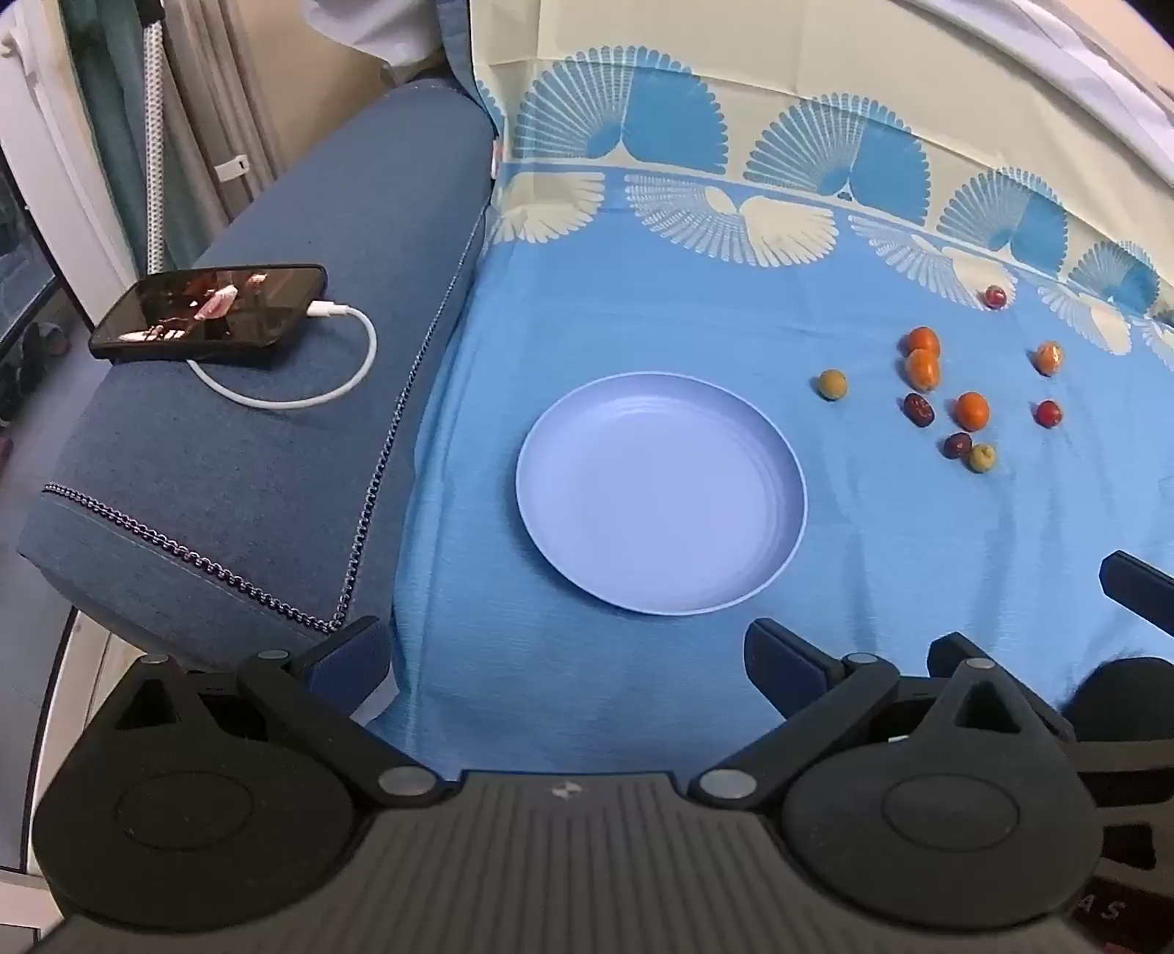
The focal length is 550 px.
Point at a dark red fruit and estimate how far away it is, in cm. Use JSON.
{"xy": [915, 405], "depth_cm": 41.6}
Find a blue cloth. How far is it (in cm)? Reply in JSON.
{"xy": [523, 674], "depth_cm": 31.2}
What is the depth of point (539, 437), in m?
0.389
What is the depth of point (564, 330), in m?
0.489
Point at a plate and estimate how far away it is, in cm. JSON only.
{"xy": [658, 488], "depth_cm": 38.4}
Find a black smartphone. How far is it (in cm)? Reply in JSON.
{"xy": [197, 312], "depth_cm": 25.3}
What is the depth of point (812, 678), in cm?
10.1
